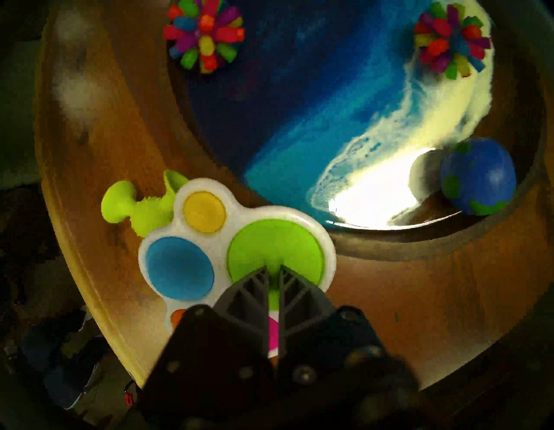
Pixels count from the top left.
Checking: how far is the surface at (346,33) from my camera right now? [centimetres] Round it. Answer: Close to 18 cm.
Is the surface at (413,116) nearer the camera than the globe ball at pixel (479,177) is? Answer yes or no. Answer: No.
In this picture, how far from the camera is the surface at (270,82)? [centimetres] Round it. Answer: Its depth is about 20 cm.
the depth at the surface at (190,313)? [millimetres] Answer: Depth: 75 mm.
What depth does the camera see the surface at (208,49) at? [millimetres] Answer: 158 mm or so.
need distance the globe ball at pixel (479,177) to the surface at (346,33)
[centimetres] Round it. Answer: 18 cm or so.
